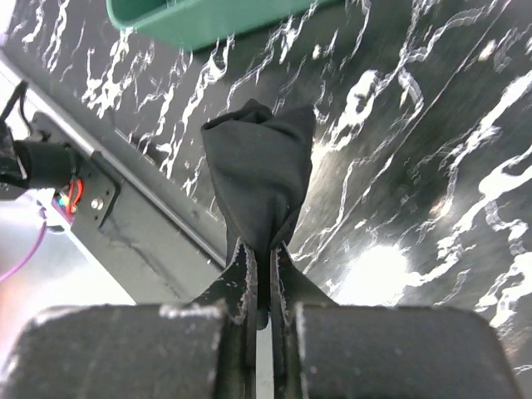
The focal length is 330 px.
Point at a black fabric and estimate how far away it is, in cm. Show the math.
Position in the image: (258, 150)
Opposite edges: (210, 176), (307, 184)
Size in pixels = √((307 − 210)² + (184 − 176)²) = 97 px
Physical size ≈ 3.8 cm
Depth = focal length × physical size / size in pixels = 330 × 3.8 / 97 = 12.9 cm
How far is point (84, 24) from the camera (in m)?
0.429
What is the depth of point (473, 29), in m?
0.248
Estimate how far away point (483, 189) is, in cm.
25.1
